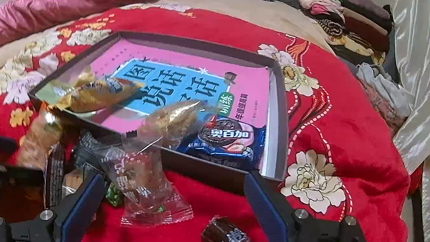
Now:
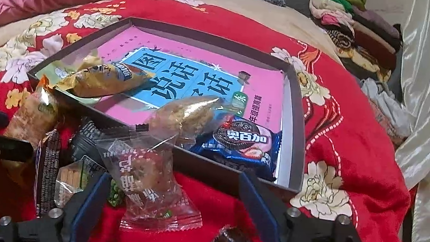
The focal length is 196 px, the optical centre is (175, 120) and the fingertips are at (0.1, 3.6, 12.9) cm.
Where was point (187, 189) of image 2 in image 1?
[177, 186]
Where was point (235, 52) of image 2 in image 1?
[222, 54]
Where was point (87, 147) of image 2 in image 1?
[87, 155]
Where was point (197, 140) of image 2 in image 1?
[183, 141]
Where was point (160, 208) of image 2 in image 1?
[155, 204]
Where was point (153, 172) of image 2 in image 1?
[144, 172]
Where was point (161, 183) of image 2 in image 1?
[152, 181]
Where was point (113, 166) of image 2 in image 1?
[110, 169]
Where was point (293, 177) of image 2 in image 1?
[278, 167]
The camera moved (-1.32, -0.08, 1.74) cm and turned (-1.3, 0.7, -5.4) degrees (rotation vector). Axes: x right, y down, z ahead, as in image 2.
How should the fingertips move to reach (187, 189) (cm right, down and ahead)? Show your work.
In image 1: (177, 186)
Lens distortion: too large to triangulate
Depth by eye ≈ 13.6 cm
Right of the camera ≈ 0.9 cm
Down from the camera ≈ 5.1 cm
From the fingertips = (right, down, depth) − fingertips = (0.9, 5.1, 13.6) − (0.1, 3.6, 12.9) = (0.8, 1.5, 0.7) cm
Is that point where the fingertips would close? maybe
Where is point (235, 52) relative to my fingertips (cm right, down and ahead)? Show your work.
In image 1: (222, 54)
Lens distortion: too large to triangulate
Depth by eye ≈ 29.1 cm
Right of the camera ≈ 9.7 cm
Down from the camera ≈ -10.9 cm
From the fingertips = (right, down, depth) − fingertips = (9.7, -10.9, 29.1) − (0.1, 3.6, 12.9) = (9.6, -14.5, 16.2) cm
Is that point where the fingertips would close? no
